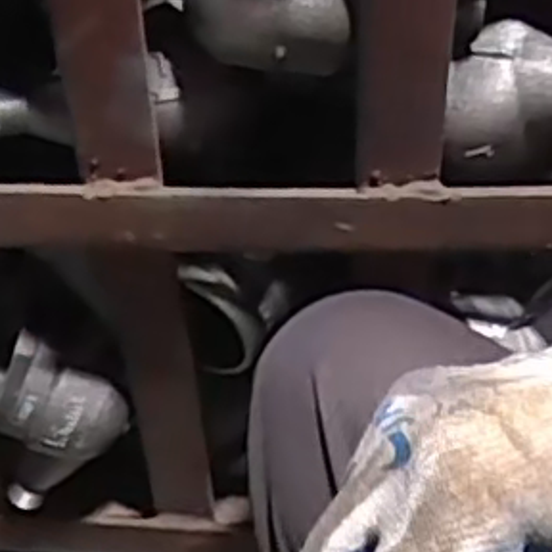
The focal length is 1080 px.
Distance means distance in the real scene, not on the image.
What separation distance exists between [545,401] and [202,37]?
25.4 centimetres

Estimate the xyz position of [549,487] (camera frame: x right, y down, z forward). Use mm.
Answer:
(58, 45, 237)

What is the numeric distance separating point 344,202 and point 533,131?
9.2cm

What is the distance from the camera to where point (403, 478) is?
0.805ft

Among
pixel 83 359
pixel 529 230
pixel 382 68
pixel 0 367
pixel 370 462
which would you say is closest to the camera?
pixel 370 462

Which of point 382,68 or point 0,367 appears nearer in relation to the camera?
point 382,68

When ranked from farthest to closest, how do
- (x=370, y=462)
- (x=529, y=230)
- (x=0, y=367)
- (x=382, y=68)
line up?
(x=0, y=367) > (x=529, y=230) > (x=382, y=68) > (x=370, y=462)

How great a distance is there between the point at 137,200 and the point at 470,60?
0.168m

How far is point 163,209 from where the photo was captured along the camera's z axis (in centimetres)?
51.2

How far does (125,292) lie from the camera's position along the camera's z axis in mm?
591

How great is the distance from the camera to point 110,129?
48.6 centimetres

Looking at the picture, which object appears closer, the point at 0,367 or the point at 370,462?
the point at 370,462

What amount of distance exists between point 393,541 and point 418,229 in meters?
0.286

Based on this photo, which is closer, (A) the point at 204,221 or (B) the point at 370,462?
(B) the point at 370,462

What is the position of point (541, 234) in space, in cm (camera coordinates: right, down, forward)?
(12.6, -2.0, 51.3)

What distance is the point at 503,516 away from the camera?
23.7 cm

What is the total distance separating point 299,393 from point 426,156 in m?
0.122

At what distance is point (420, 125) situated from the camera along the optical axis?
1.578 ft

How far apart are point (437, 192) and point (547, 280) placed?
109 mm

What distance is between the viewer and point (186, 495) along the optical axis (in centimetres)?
73.5

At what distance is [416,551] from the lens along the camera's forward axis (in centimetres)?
23.7

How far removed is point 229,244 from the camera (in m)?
0.528

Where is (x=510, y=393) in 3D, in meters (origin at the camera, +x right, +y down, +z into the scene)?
(0.055, 0.027, 0.256)
